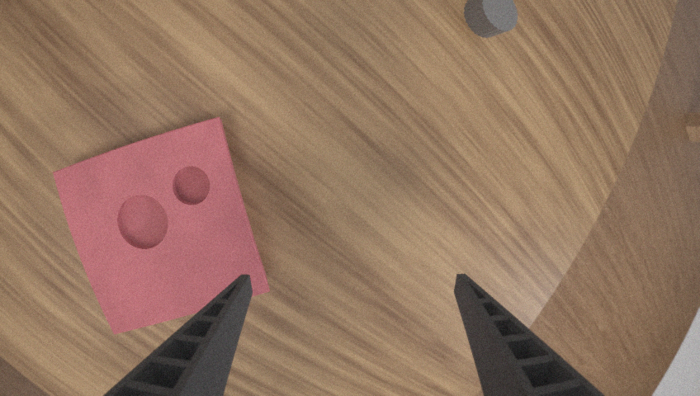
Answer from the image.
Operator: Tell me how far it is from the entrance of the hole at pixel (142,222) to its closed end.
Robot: 6 millimetres
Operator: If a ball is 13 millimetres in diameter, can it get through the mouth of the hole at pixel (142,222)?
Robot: yes
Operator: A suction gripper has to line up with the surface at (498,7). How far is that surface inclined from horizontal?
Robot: 0 deg
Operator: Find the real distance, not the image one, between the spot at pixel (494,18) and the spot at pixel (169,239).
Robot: 224 millimetres
